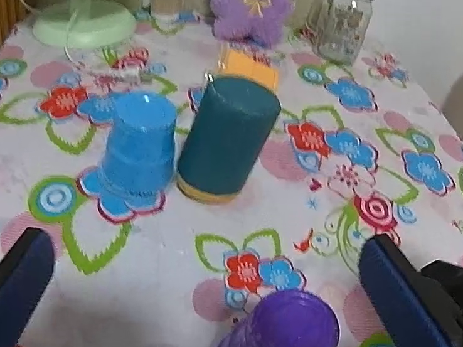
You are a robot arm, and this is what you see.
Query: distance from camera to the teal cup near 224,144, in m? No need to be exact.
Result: 0.31 m
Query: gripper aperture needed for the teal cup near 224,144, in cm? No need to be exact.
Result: 6 cm
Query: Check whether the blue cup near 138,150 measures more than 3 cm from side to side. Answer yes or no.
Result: yes
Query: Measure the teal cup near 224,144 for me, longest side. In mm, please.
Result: 118 mm
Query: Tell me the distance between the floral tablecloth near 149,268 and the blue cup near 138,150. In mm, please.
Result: 97 mm
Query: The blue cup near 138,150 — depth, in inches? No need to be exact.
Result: 12 in
